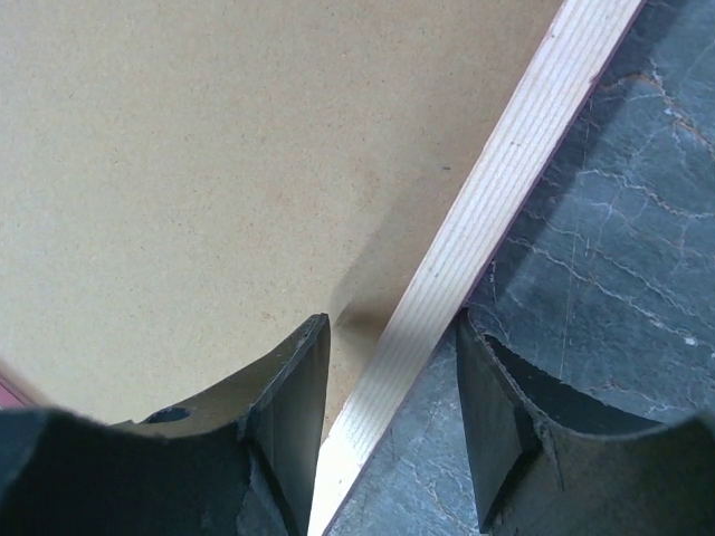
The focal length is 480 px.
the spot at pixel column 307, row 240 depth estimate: 16.2 cm
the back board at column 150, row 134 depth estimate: 17.9 cm
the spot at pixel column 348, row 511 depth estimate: 18.5 cm
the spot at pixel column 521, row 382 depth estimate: 8.8 cm
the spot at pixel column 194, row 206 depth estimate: 17.7 cm
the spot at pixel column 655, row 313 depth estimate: 12.7 cm
